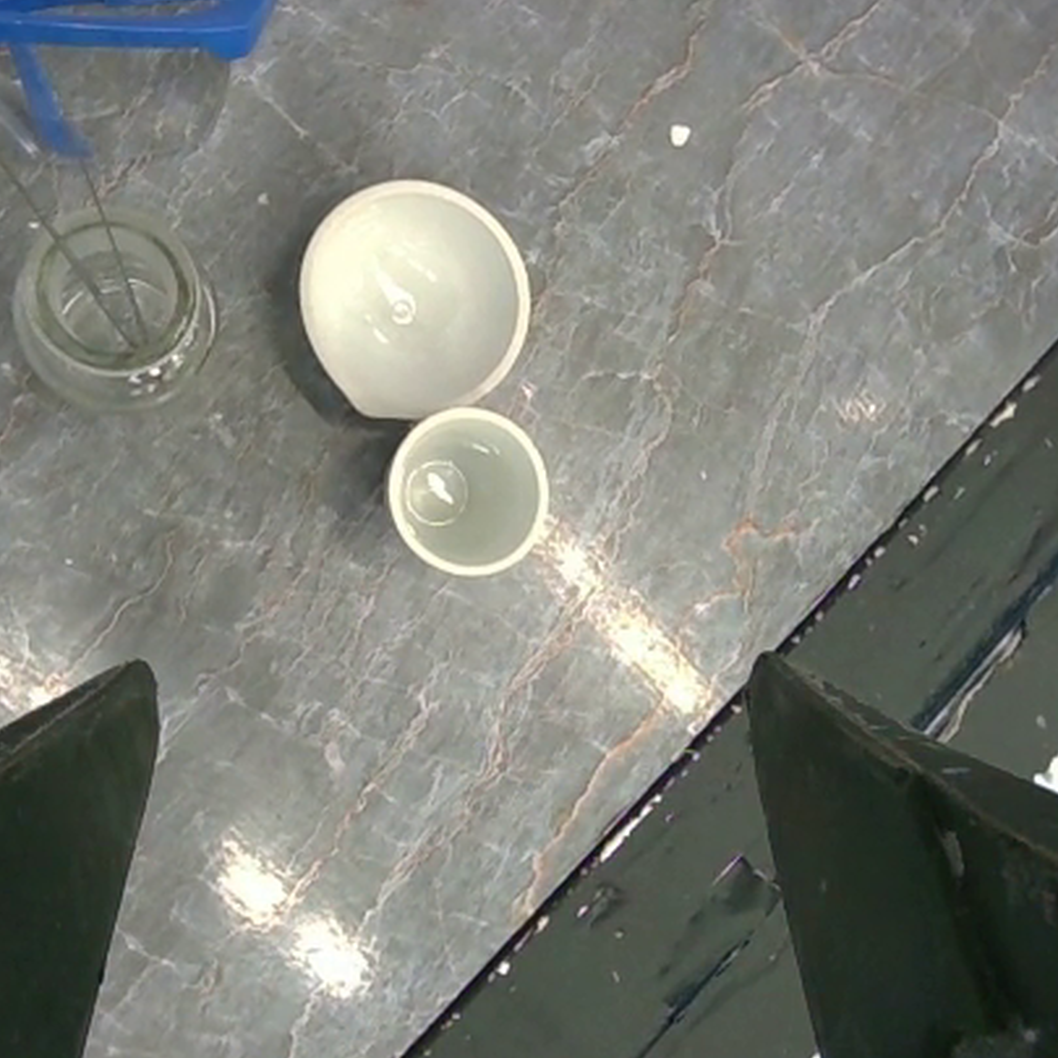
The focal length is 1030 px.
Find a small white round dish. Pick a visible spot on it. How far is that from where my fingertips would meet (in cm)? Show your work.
Where the fingertips would meet: at (452, 685), depth ≈ 14.9 cm
Small white round dish: at (411, 278), depth ≈ 29.1 cm
Forward = object depth − fingertip depth = 29.1 − 14.9 = 14.2 cm
Right of the fingertips ≈ -1.3 cm
Down from the fingertips ≈ -9.8 cm
Straight-line distance = √(forward² + right² + down²) = √(14.2² + (-1.3)² + (-9.8)²) = 17.3 cm
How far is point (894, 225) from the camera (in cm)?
35.3
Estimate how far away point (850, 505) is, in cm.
35.4
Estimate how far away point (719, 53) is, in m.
0.331
